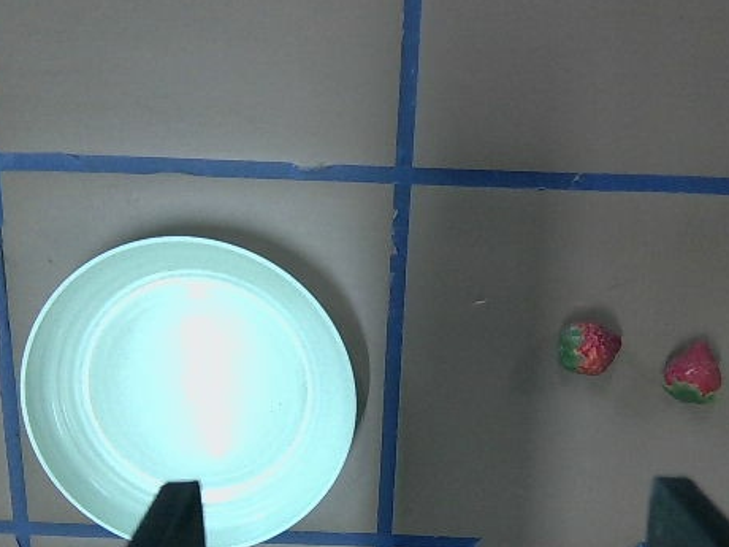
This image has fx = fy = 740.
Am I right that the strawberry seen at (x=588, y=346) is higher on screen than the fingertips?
Yes.
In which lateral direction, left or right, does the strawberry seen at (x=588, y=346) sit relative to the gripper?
Right for the strawberry seen at (x=588, y=346).
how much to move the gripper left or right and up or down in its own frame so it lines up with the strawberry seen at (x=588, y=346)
You'd move 10.7 centimeters right and 3.1 centimeters down.
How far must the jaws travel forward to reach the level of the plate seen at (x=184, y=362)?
Roughly 28.4 centimeters.
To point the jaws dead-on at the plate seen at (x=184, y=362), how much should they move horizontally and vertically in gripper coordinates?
Go 13.1 centimeters left and 4.7 centimeters down.
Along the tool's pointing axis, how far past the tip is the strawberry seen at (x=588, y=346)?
Approx. 26.7 centimeters.
